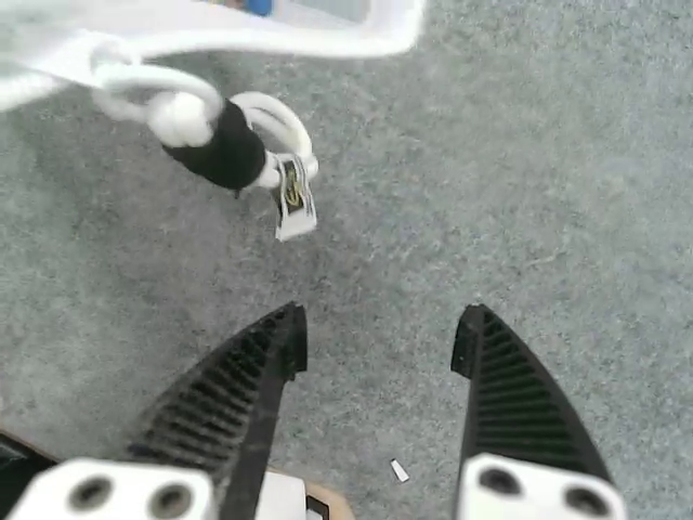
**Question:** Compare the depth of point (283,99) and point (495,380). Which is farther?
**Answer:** point (283,99)

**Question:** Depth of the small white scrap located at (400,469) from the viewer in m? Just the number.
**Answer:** 0.279

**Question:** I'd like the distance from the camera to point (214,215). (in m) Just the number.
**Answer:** 0.272

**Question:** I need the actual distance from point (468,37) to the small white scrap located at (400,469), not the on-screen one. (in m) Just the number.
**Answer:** 0.249

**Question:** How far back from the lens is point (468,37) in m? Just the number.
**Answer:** 0.282

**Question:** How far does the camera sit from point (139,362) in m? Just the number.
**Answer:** 0.270

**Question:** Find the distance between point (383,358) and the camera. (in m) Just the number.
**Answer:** 0.281

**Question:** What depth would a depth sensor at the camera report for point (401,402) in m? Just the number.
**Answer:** 0.282

